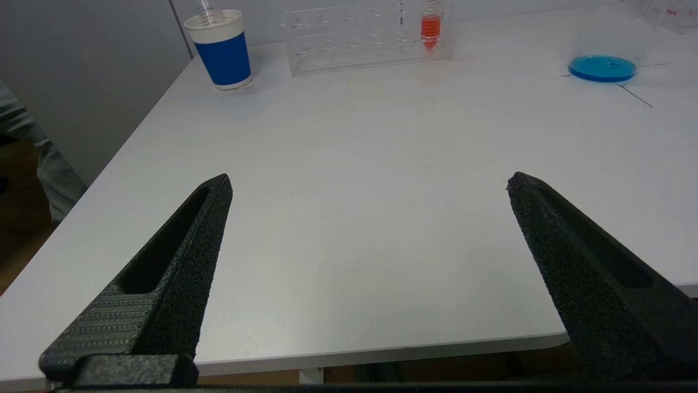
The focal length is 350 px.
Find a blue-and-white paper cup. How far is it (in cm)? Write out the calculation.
Location: (219, 37)
Edges: (214, 23), (228, 89)
Apparent span = sqrt((228 - 214)^2 + (89 - 23)^2) = 67 px
Real span: about 9.0 cm
Distance from the camera = focal length * real span / apparent span = 350 * 9.0 / 67 = 47.0 cm
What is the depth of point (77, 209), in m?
0.34
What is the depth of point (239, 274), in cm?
26.3
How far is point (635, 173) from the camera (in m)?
0.30
